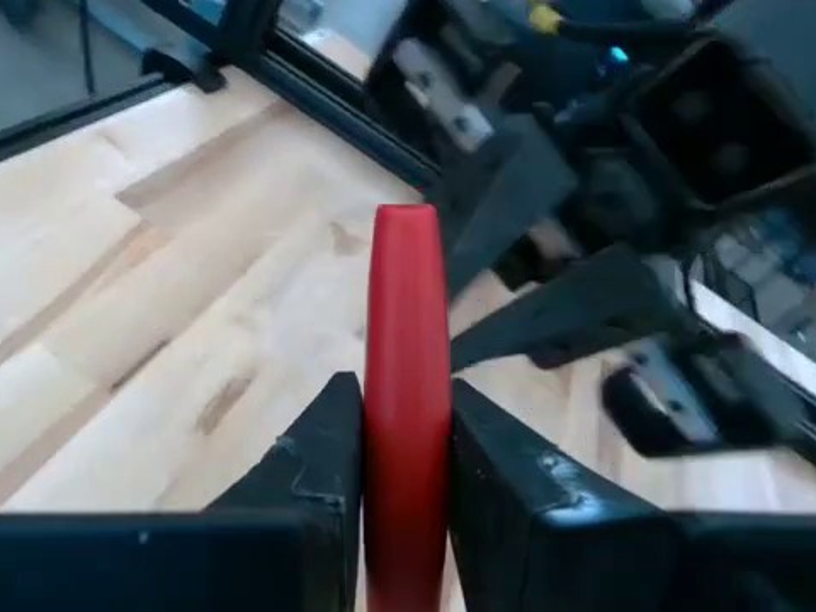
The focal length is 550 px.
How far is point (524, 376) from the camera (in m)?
0.374
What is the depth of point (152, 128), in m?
0.372
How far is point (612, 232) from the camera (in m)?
0.174
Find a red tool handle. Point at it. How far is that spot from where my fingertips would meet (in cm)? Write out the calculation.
Where the fingertips would meet: at (401, 403), depth: about 10.9 cm
Red tool handle: at (407, 368), depth: about 8.7 cm
Forward = object depth - fingertip depth = 8.7 - 10.9 = -2.2 cm
Right of the fingertips: about -0.1 cm
Down from the fingertips: about -0.9 cm
Straight-line distance = sqrt(forward^2 + right^2 + down^2) = sqrt((-2.2)^2 + (-0.1)^2 + (-0.9)^2) = 2.4 cm
